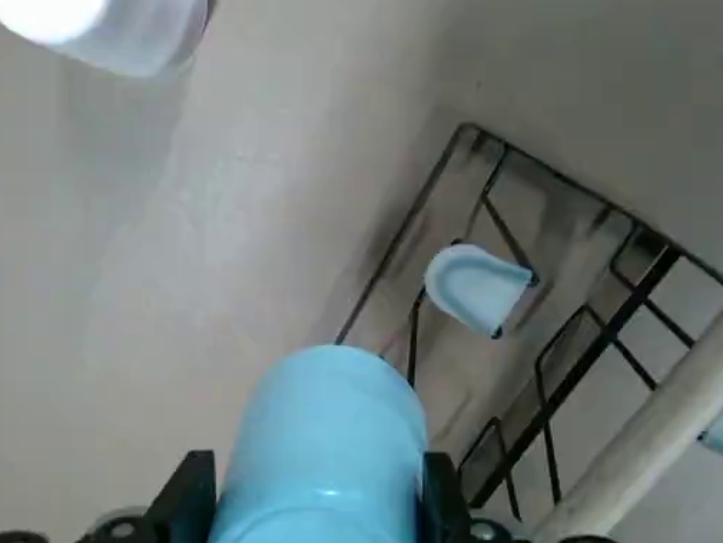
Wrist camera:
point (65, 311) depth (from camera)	12.9 inches
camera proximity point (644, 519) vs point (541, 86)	point (541, 86)
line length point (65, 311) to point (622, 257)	12.6 inches
